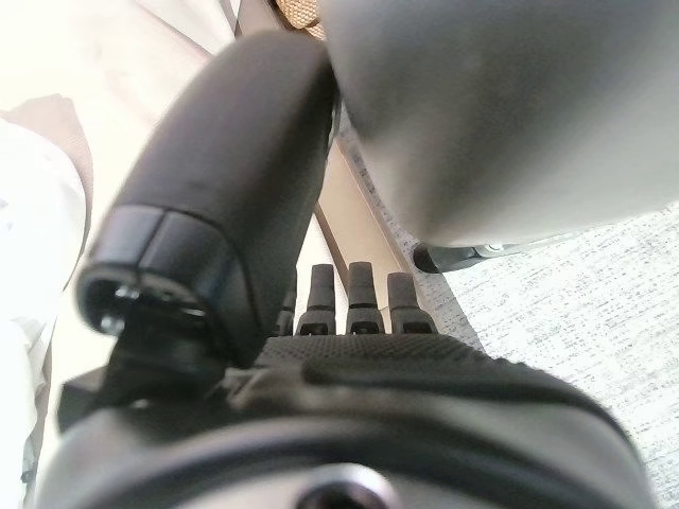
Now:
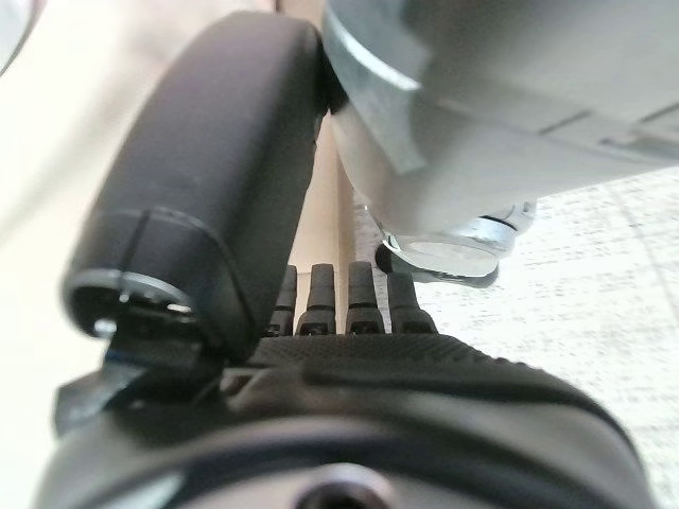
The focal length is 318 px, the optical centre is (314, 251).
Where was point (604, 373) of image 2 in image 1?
[657, 278]
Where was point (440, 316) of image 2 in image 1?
[499, 288]
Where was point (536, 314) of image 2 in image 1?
[579, 253]
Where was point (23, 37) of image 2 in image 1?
[91, 209]
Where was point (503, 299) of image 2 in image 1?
[546, 251]
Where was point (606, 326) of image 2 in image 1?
[640, 238]
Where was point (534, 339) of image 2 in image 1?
[588, 275]
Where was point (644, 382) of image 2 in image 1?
out of view
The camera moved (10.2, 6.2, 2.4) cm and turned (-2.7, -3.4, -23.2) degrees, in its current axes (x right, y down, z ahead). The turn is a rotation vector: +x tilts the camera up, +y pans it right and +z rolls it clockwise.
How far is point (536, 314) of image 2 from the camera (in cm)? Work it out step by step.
Same point in image 1: (579, 253)
Lens distortion: small
With the camera's turn undone = (579, 253) rotated by (2.7, 3.4, 23.2) degrees = (589, 351)
Shift in x = 589 - 536 = 53 px
Pixels from centre = 589 - 314 = 275 px
Depth = (focal length * move right - pixels from centre * move ahead) / shift = (318 * 10.2 - 275 * 2.4) / 53 = (3243.6 - 660) / 53 = 2583.6 / 53 = 48.7 cm
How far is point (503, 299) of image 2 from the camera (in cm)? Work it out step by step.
Same point in image 1: (546, 251)
Lens distortion: small
With the camera's turn undone = (546, 251) rotated by (2.7, 3.4, 23.2) degrees = (557, 335)
Shift in x = 557 - 503 = 54 px
Pixels from centre = 557 - 314 = 243 px
Depth = (focal length * move right - pixels from centre * move ahead) / shift = (318 * 10.2 - 243 * 2.4) / 54 = (3243.6 - 583.2) / 54 = 2660.4 / 54 = 49.3 cm
